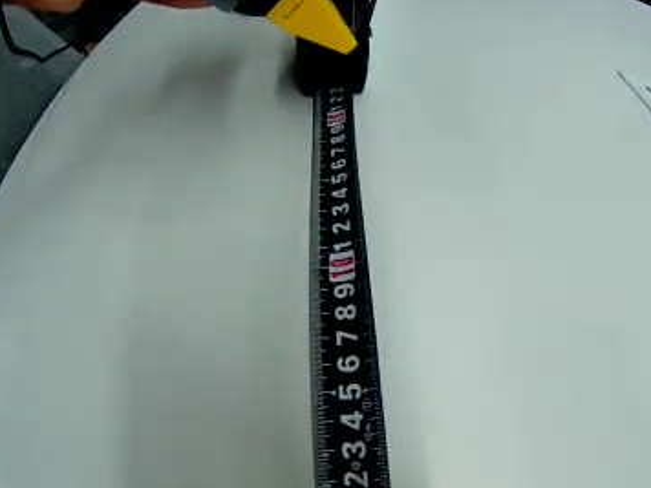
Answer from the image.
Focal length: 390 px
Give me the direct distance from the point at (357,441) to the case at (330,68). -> 0.203 m.
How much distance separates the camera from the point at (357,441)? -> 0.112 m.
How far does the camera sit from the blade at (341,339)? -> 0.135 m.
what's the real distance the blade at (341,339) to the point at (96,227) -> 0.166 m.
